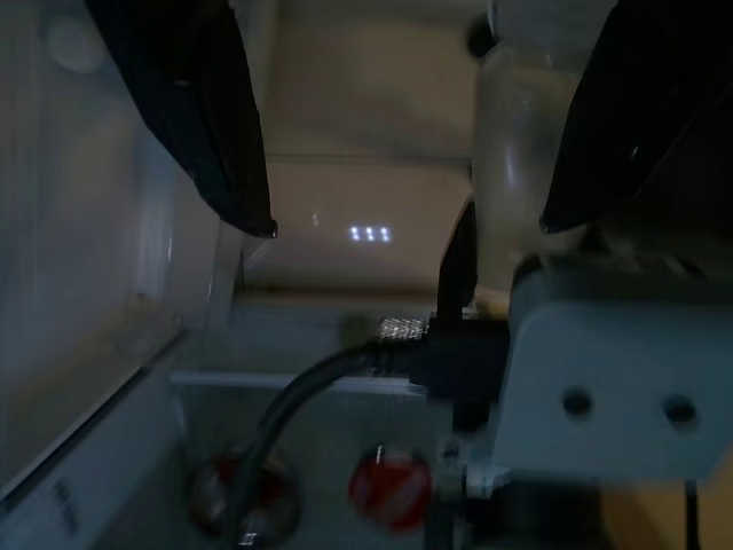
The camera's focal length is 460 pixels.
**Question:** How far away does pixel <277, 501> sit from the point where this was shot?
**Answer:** 24.6 in.

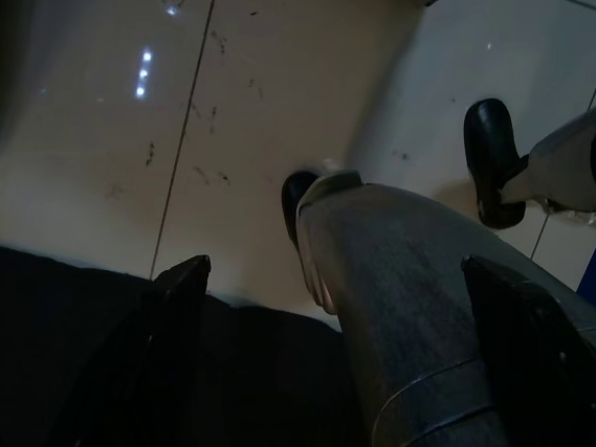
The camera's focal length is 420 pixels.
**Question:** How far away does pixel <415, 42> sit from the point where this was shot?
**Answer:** 22.7 in.

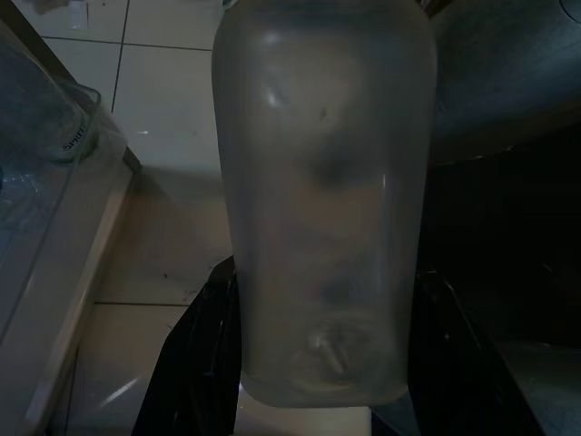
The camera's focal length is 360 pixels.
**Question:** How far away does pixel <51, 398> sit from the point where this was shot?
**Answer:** 23.0 in.

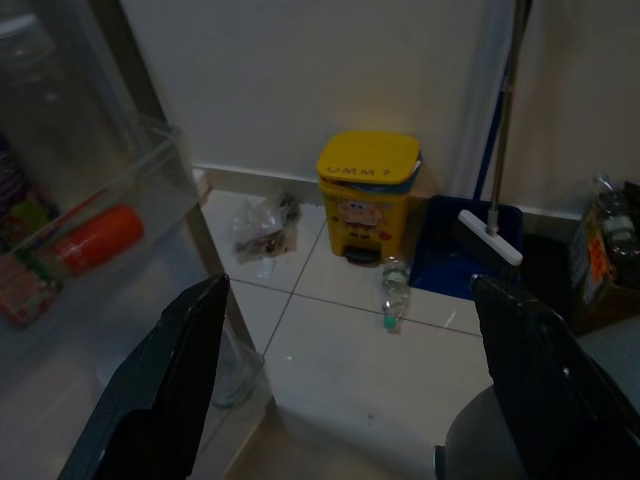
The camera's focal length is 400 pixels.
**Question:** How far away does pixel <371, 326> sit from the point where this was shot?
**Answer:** 38.1 in.

